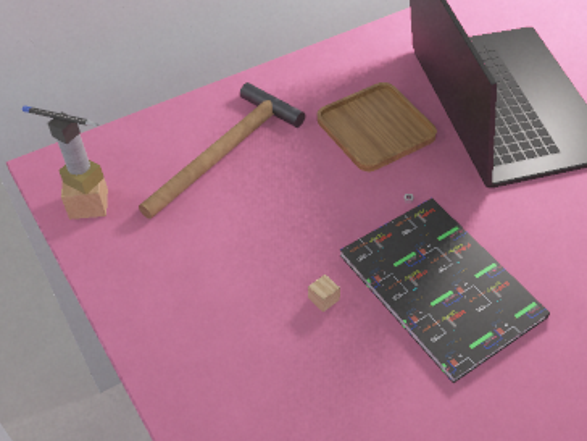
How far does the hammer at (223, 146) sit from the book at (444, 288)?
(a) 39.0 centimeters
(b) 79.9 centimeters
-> (a)
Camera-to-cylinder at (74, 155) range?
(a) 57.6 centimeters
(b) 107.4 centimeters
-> (b)
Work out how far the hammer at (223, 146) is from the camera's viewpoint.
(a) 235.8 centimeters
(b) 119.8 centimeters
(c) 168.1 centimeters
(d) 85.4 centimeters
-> (b)
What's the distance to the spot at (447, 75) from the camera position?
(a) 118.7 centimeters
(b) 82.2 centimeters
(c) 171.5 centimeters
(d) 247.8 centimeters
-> (a)
